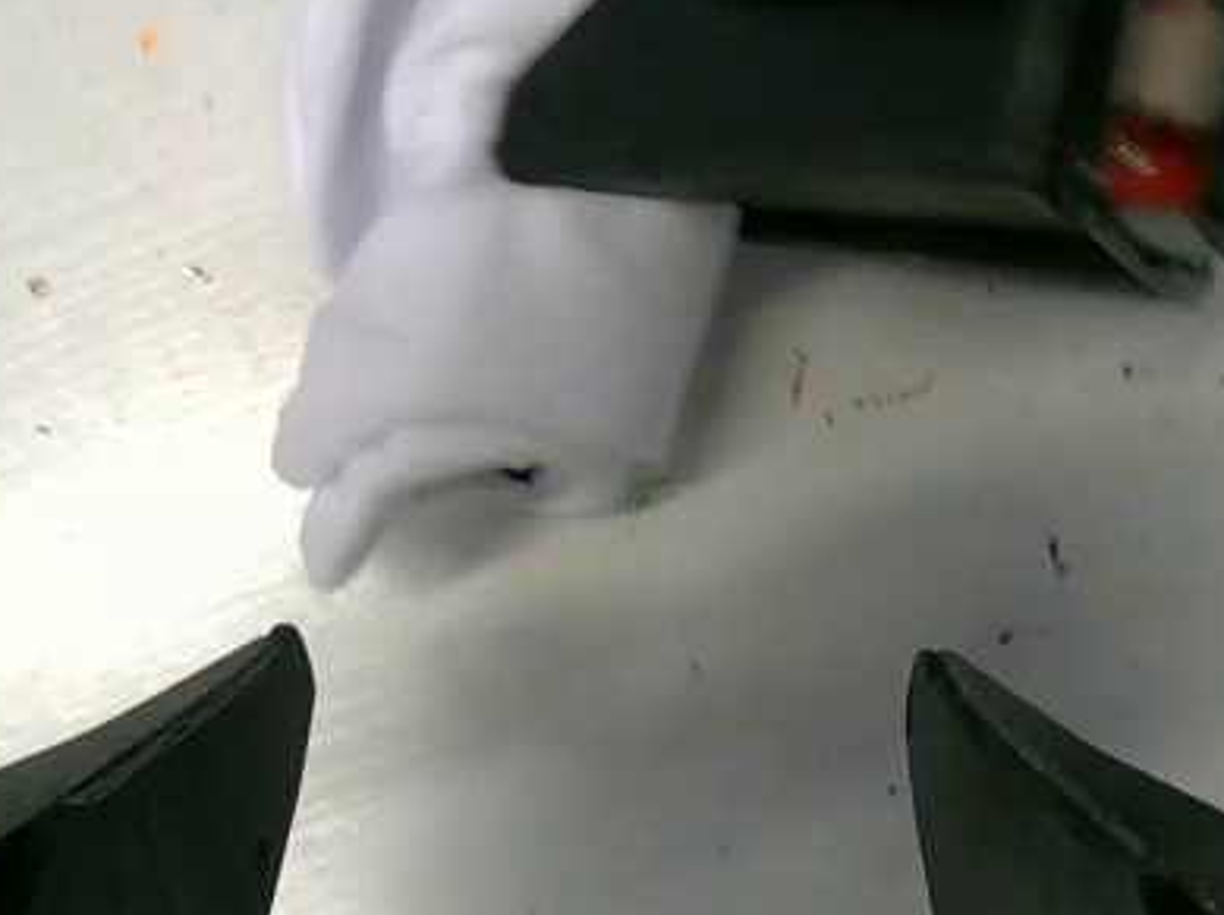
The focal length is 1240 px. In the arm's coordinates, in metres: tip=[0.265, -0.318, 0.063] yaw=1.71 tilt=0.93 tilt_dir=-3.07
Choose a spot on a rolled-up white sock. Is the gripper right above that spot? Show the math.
Rolled-up white sock: at (505, 331)
Spot straight below the gripper: (595, 651)
Offset right in the image ≈ -0.013 m
Offset up in the image ≈ 0.043 m
Image right, in the arm's axes = (cos(yaw), sin(yaw)) = (cos(1.71), sin(1.71)) = (-0.139, 0.990)
Image up, in the arm's axes = (-sin(yaw), cos(yaw)) = (-0.990, -0.139)
Move = offset right · image right + offset up · image up = -0.013 · (-0.139, 0.990) + 0.043 · (-0.990, -0.139) = (-0.041, -0.019) m
New position = tip + move = (0.265, -0.318) + (-0.041, -0.019) = (0.224, -0.337) m
Distance to move = √((-0.041)² + (-0.019)²) = 0.045 m
Lined up (within 0.02 m)? 0.045 ≥ 0.02, so no
